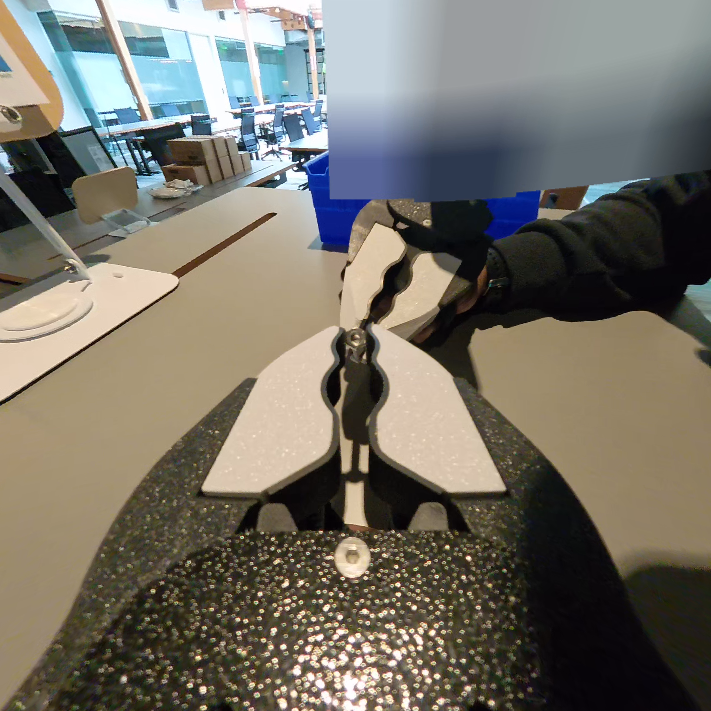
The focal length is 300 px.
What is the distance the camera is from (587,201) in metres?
2.575

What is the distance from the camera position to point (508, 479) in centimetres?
6.7

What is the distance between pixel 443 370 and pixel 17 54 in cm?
50.4

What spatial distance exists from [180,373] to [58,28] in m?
8.131

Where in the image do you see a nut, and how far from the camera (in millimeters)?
(353, 340), 147 millimeters

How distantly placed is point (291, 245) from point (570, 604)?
467 mm

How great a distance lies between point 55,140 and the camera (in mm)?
1910

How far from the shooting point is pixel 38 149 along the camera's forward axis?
240.8 cm

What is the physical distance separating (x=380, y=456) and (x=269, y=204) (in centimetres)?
64.1

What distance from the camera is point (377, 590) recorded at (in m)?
0.046

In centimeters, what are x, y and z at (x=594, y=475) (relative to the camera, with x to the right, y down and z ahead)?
(14.7, 7.4, 18.4)

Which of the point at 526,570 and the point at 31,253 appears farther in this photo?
the point at 31,253

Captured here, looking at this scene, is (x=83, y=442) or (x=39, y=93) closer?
(x=83, y=442)

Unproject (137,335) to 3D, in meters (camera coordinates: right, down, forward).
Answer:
(-0.213, -0.020, 0.291)

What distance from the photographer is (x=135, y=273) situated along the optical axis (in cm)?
37.9

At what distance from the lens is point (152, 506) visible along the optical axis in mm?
61

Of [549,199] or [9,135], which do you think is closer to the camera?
[9,135]

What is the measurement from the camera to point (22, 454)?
0.199 m

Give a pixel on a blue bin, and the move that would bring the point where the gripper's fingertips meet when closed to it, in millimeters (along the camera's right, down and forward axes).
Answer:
(319, 207), offset (-49, -193, 264)
